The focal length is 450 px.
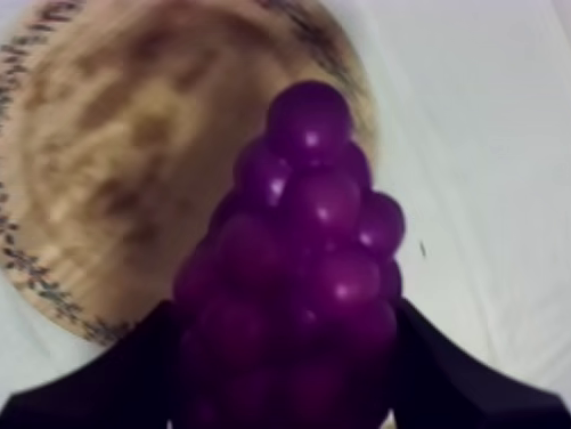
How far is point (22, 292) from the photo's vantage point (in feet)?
0.928

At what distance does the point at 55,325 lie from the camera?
296 mm

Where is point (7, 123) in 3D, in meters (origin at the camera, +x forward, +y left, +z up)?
(0.274, 0.204, 0.066)

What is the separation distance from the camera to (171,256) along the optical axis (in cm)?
30.7

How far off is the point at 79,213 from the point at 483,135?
325 millimetres

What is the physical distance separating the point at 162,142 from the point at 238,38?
0.302 feet

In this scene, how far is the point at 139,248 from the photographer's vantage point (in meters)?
0.302

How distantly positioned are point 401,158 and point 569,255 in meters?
0.214

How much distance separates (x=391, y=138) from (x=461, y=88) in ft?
0.259

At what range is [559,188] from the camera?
36.4cm

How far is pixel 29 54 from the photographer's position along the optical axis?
271 millimetres

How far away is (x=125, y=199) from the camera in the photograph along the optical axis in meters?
0.299

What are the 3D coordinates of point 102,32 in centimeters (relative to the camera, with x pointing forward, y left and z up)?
(28.2, 13.3, 13.1)

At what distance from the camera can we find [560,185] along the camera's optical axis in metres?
0.364

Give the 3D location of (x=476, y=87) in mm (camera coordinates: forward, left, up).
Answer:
(338, -161, 108)

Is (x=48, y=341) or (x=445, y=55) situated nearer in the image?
(x=48, y=341)

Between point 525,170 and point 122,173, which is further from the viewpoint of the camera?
point 525,170

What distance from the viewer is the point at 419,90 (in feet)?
1.080

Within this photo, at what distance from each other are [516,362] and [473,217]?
16.3cm

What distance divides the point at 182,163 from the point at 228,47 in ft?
0.293

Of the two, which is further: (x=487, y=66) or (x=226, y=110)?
(x=487, y=66)
